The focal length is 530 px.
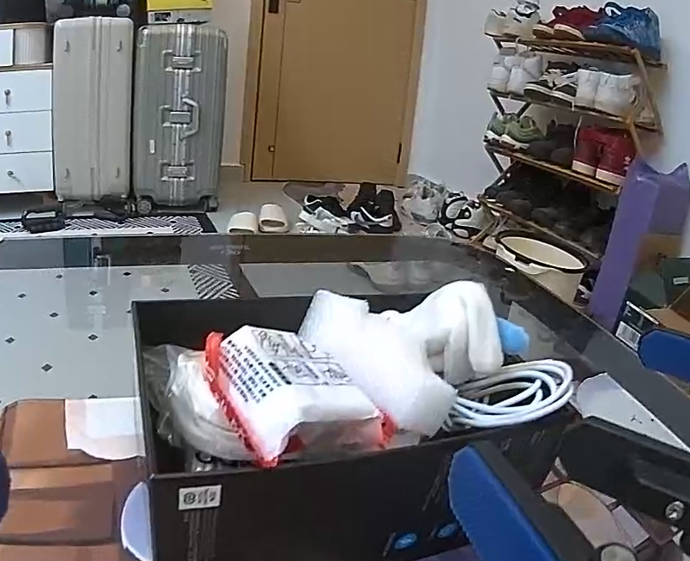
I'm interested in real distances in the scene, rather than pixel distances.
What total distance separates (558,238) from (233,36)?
5.488 feet

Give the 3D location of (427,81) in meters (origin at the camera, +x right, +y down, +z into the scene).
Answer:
(0.477, -1.051, 2.669)

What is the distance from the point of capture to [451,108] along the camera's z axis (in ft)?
8.286

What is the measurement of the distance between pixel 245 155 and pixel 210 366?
2464 mm

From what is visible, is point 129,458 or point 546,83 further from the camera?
point 546,83

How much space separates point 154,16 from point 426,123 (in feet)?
4.992

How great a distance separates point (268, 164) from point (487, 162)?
1076 mm

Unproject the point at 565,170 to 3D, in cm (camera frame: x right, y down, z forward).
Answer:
(75.1, -36.1, 163.9)

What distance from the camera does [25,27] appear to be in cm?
149.4

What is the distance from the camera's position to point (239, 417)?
6.58 inches

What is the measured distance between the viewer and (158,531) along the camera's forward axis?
148 millimetres

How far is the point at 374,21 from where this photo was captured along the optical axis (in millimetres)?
2497

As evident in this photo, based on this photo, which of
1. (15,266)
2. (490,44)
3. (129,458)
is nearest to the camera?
(129,458)

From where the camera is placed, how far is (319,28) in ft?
7.879

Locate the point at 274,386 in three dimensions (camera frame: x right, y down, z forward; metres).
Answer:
(-0.023, 0.035, 0.171)

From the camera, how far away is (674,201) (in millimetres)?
1371

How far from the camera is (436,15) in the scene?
251.5 centimetres

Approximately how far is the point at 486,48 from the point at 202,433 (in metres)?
2.457

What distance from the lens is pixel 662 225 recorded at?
1.381 m

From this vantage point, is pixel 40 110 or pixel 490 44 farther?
pixel 490 44

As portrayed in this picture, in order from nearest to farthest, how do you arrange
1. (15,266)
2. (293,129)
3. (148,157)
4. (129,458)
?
(129,458) < (15,266) < (148,157) < (293,129)

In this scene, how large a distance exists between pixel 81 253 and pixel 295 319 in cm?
32.1
